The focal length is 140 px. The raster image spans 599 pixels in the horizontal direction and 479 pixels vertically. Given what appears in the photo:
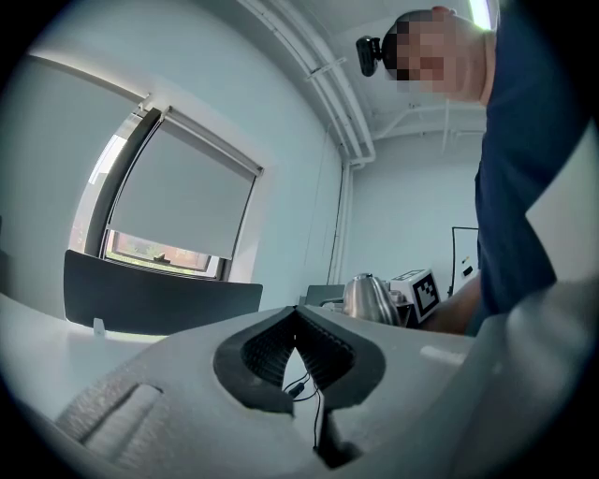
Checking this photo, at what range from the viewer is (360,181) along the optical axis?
1.962 metres

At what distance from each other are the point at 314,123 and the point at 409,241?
1.746 metres

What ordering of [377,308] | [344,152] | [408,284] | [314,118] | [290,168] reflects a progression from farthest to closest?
[344,152], [314,118], [290,168], [408,284], [377,308]

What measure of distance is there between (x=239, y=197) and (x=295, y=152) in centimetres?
58.3

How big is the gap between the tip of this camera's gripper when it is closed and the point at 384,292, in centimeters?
8.0

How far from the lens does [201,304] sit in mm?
466

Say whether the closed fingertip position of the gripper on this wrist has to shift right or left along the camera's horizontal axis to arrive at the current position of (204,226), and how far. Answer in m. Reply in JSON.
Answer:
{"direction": "left", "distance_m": 0.548}

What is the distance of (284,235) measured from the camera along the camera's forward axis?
0.964 metres

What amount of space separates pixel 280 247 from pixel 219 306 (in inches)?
20.20

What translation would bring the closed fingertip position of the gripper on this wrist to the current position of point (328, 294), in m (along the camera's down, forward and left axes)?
(0.481, 1.163, -0.281)

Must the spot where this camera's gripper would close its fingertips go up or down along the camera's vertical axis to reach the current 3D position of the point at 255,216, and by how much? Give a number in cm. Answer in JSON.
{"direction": "up", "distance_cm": 18.8}

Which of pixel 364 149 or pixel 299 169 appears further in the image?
pixel 364 149

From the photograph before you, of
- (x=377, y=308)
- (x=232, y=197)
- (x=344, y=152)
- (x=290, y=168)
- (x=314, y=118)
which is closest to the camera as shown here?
(x=377, y=308)

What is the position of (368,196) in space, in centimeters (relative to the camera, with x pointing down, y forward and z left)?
(-58.4, 184.2, -98.7)

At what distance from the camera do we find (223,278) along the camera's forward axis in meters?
0.870

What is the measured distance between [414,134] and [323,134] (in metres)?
1.733

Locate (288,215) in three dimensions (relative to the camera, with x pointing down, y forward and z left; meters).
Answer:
(-0.160, 0.992, 0.069)

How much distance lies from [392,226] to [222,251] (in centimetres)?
183.0

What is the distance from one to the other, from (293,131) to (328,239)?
3.674ft

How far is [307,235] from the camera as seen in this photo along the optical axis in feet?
3.893

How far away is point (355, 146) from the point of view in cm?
163.9

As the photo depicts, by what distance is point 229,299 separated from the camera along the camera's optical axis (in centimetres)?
56.0

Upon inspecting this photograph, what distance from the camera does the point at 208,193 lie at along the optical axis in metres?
0.728

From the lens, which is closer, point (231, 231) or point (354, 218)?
point (231, 231)

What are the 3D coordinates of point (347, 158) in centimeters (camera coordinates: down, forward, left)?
(-117.7, 186.7, -72.6)

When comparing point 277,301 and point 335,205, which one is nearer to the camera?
point 277,301

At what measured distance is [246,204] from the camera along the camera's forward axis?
0.942 m
